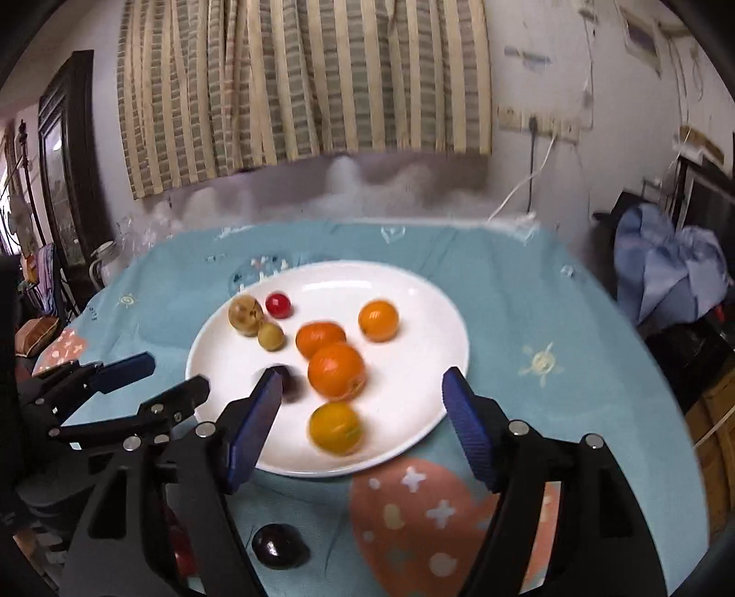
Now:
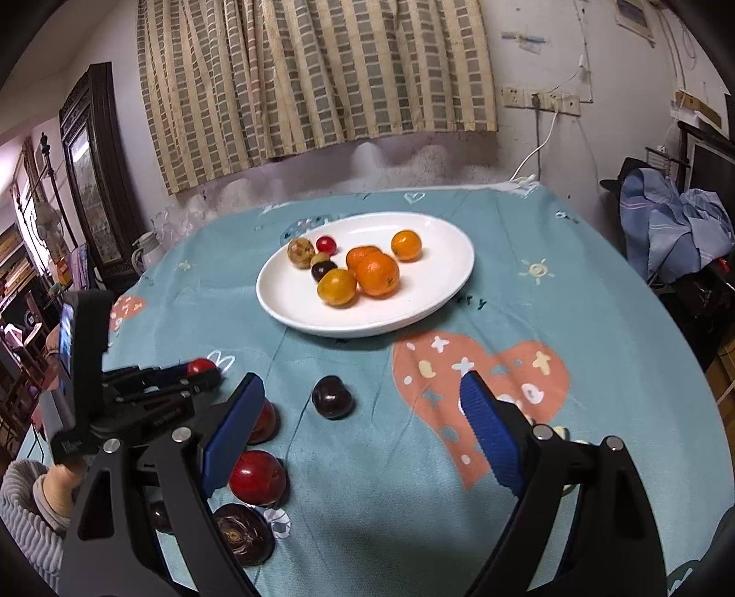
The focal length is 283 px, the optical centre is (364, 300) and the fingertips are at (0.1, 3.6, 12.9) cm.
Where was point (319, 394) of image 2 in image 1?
[259, 542]
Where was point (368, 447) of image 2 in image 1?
out of view
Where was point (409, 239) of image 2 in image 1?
[383, 314]
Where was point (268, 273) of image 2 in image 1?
[204, 345]
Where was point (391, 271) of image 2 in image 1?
[354, 373]
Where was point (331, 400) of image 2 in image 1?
[275, 554]
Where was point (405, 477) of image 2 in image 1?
out of view
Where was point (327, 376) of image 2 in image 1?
[269, 524]
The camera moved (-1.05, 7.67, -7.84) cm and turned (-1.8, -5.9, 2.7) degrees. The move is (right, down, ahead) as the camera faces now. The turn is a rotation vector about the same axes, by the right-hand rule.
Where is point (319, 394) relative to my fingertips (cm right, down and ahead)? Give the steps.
Same point in image 1: (259, 542)
Lens distortion: too large to triangulate
Estimated depth ~ 19.9 cm
Right of the camera ~ -3.3 cm
Down from the camera ~ 7.0 cm
From the fingertips = (right, down, depth) - fingertips = (-3.3, 7.0, 19.9) - (0.1, 3.6, 12.9) = (-3.4, 3.4, 7.0) cm
Between the fingers? no
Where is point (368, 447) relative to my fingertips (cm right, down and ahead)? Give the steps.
Same point in image 1: out of view, so can't triangulate
Estimated depth ~ 17.4 cm
Right of the camera ~ 0.3 cm
Down from the camera ~ 10.0 cm
From the fingertips = (right, down, depth) - fingertips = (0.3, 10.0, 17.4) - (0.1, 3.6, 12.9) = (0.2, 6.4, 4.5) cm
Between the fingers? no
